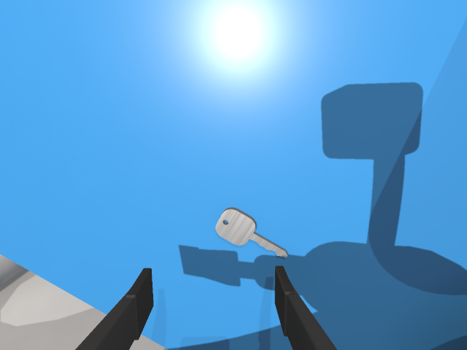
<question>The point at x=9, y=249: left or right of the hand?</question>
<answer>left</answer>
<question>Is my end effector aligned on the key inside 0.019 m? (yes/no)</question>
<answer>No.</answer>
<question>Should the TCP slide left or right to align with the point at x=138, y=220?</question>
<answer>left</answer>
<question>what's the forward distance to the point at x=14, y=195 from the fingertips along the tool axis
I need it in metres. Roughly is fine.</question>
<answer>0.06</answer>
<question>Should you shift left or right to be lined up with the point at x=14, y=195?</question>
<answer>left</answer>
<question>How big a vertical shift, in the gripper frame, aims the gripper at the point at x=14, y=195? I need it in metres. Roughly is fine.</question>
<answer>up: 0.05</answer>
